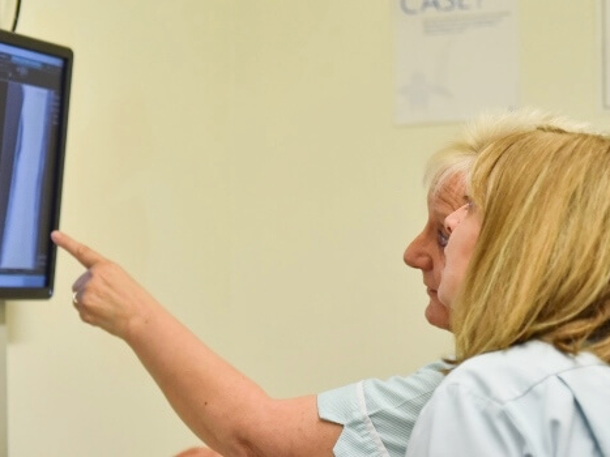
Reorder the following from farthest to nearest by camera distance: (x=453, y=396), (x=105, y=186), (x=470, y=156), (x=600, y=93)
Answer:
(x=600, y=93), (x=105, y=186), (x=470, y=156), (x=453, y=396)

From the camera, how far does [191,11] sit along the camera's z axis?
237 cm

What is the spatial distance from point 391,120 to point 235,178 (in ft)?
1.25

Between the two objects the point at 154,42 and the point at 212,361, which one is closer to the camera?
the point at 212,361

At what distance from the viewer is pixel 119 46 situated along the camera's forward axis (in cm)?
208

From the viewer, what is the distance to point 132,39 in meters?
2.13

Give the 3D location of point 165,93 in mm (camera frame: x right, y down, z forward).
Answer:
(-284, -275, 2249)

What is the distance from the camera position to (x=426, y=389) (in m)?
1.34

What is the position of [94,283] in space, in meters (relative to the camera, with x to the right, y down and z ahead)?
(-0.32, 0.08, 1.67)

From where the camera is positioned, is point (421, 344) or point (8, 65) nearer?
point (8, 65)

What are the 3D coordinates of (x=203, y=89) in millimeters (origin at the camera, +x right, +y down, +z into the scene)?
(-222, -303, 2421)

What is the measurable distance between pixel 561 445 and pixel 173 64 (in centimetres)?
142

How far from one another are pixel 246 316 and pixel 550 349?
57.2 inches

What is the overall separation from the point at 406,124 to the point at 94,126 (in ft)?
2.52

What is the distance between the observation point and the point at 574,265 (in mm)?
1174

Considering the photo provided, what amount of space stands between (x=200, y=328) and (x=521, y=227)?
4.29ft

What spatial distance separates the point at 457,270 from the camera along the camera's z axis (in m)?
1.31

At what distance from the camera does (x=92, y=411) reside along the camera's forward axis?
199 centimetres

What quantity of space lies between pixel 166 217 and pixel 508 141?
108 centimetres

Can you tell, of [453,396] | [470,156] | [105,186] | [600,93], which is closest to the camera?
[453,396]

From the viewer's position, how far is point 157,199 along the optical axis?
2.21 metres

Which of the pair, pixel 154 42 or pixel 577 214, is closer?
pixel 577 214

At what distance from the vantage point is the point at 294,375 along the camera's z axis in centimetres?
251
